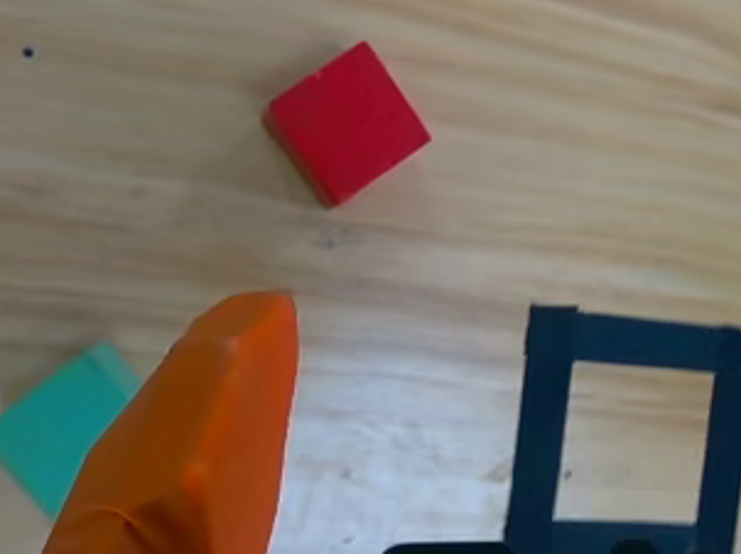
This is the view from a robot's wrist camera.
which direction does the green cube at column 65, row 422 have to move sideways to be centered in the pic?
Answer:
right
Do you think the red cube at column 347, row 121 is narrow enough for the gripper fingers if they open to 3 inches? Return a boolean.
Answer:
true
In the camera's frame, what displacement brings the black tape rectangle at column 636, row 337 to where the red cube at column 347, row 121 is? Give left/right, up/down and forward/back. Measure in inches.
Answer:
4.1 inches to the left, 3.0 inches up, 2.9 inches back
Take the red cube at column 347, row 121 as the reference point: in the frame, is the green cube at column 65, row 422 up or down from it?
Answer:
down
